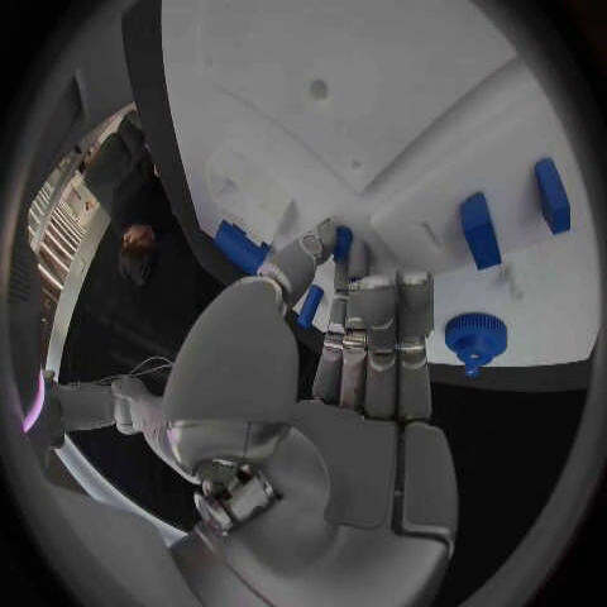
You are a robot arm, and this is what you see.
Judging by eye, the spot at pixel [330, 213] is 4.5 inches from the camera.
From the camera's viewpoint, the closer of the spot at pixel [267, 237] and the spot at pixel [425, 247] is the spot at pixel [425, 247].
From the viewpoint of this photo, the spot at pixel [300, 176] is 4.0 inches away.
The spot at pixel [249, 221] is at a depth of 5.9 inches.
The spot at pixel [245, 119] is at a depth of 3.1 inches.
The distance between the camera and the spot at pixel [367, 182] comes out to 2.9 inches.
